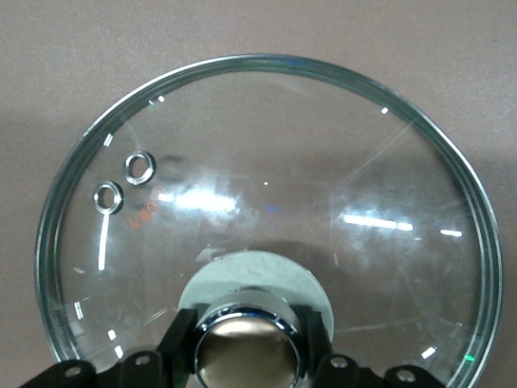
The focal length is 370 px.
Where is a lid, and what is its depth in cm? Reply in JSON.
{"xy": [292, 157], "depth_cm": 18.7}
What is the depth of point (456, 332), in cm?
19.5
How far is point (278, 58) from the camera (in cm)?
17.8
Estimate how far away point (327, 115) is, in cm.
18.2
